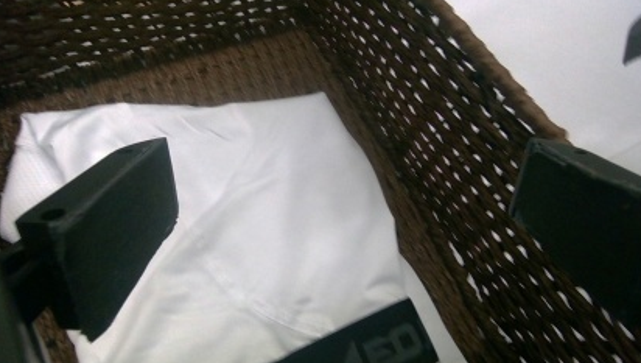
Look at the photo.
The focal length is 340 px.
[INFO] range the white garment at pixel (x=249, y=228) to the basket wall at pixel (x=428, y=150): 4.8 in.
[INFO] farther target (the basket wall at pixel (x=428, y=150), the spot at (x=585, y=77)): The spot at (x=585, y=77).
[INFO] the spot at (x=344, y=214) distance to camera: 8.4 in.
